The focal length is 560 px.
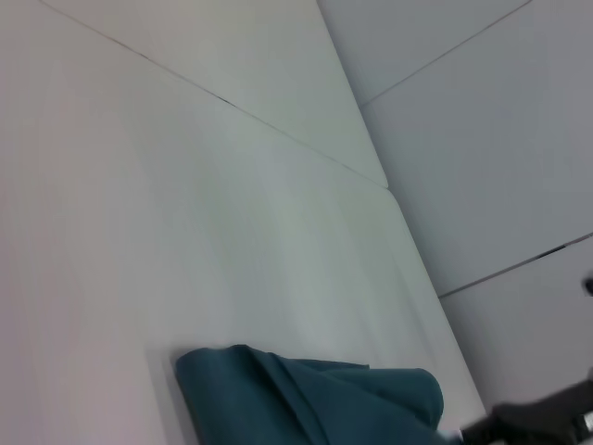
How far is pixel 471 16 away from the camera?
0.973 m

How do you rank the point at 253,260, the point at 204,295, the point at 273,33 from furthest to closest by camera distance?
1. the point at 273,33
2. the point at 253,260
3. the point at 204,295

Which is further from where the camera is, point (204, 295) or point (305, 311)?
point (305, 311)

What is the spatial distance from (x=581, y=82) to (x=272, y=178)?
0.563 metres

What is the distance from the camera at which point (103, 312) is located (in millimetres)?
327

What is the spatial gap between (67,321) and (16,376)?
0.141ft

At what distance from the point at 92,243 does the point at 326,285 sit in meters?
0.298

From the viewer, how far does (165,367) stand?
34.7 centimetres

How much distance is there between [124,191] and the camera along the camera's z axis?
390mm

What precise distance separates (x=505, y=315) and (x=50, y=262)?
2.480 ft

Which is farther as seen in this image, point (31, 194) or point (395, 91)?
point (395, 91)

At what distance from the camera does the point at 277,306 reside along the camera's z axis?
0.489 metres

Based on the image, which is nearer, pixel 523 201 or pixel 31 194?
pixel 31 194

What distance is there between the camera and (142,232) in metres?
0.386

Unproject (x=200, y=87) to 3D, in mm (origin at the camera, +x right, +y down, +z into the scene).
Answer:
(-88, -136, 556)

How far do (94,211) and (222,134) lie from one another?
215 millimetres

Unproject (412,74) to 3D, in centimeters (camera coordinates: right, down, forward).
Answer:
(22.0, -27.3, 102.1)

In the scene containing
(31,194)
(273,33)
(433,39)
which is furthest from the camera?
(433,39)

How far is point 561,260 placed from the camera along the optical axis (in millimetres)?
859

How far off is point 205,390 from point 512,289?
66.7 cm

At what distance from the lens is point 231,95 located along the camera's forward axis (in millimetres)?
606

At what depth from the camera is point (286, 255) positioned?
0.546m

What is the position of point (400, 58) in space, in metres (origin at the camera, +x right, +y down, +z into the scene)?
(0.202, -0.306, 1.036)
